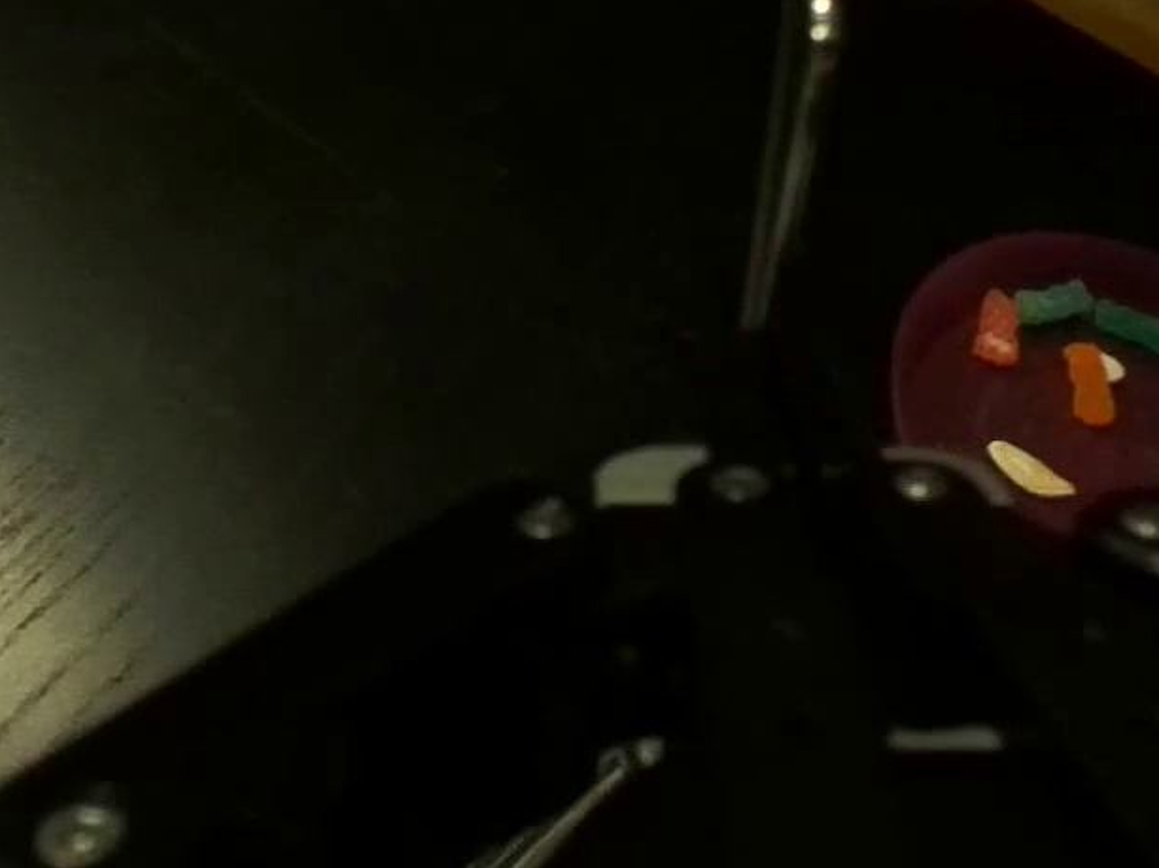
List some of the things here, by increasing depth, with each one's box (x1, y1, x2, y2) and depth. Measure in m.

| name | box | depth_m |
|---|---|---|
| orange gummy candy | [1063, 342, 1116, 427] | 0.445 |
| orange gummy candy | [972, 289, 1019, 367] | 0.450 |
| green gummy candy | [1013, 280, 1093, 325] | 0.469 |

